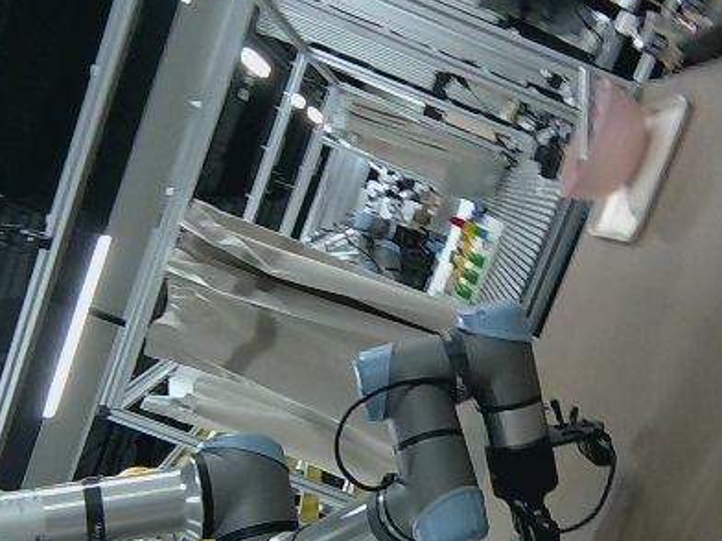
Q1. The point at column 277, row 350 and the point at column 715, row 514: which one is nearer to the camera?
A1. point at column 715, row 514

Q2. The point at column 660, row 267 and the point at column 518, row 326: which one is nearer to the camera?
A2. point at column 518, row 326

Q3. The point at column 706, row 54 and the point at column 687, row 402: which one is nearer to the camera?
A3. point at column 687, row 402

Q4. If I'm looking through this camera, how far away is the point at column 74, row 159? Answer in inches. Digits only.
A4. 63.1

Q5. how far the point at column 687, row 402 from the point at column 518, row 326
Answer in inches. Digits only.
A5. 7.4

Q6. Between the point at column 277, row 350 and the point at column 660, row 267, what's the distance? Answer in inches. Digits only.
A6. 52.3

